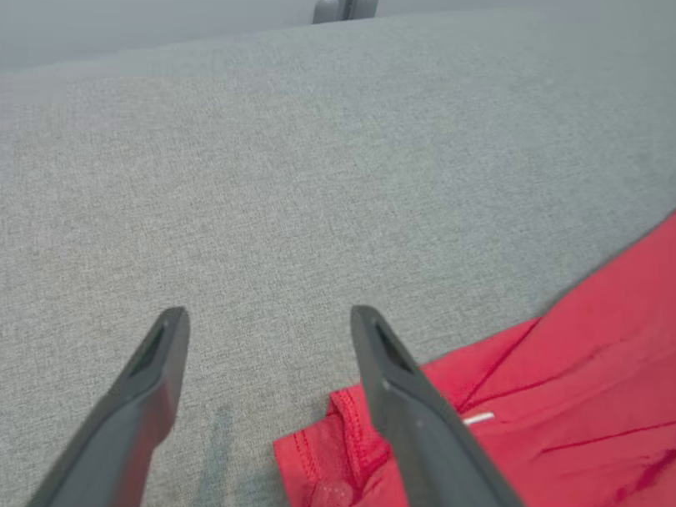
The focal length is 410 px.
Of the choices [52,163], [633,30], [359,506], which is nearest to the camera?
[359,506]

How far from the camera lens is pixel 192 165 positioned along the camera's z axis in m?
0.268

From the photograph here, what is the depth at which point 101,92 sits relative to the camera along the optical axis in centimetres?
29.7

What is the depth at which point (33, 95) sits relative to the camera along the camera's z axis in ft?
0.945

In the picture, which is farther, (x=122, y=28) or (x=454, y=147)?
(x=122, y=28)

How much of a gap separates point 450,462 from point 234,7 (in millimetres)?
658

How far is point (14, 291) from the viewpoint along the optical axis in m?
0.207

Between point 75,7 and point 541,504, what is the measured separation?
0.664 m

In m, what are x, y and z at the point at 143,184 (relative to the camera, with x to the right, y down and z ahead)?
(-0.127, -0.045, 0.254)

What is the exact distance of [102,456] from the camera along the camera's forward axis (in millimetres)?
60

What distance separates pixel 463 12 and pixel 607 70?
0.144m

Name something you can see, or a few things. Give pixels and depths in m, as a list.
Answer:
- garment [580,403]: 0.245 m

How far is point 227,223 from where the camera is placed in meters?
0.250

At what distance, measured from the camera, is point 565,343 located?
24.1cm

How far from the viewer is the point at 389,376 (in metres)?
0.079

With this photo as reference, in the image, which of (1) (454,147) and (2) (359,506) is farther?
(1) (454,147)

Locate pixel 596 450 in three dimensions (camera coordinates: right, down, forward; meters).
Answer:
(0.136, 0.105, 0.232)

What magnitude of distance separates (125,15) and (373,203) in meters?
0.476
